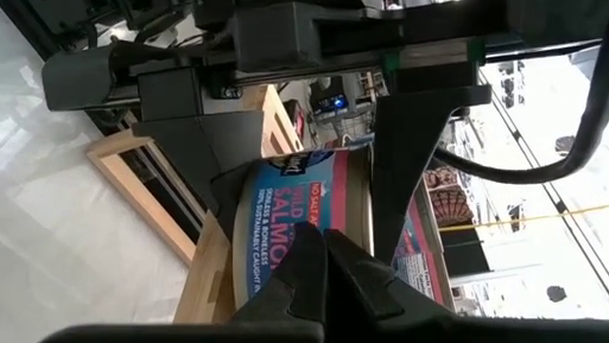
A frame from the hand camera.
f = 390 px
please estimate depth for the point at (36, 185)
[metres]
0.25m.
Not the pixel distance, the real one: how far is the point at (36, 185) from the point at (549, 139) in metres?
3.98m.
What's the camera's distance to the point at (541, 258) in metres?
3.19m.
checking depth order, the point at (334, 37) or the point at (270, 292) nearer the camera?
The point at (270, 292).
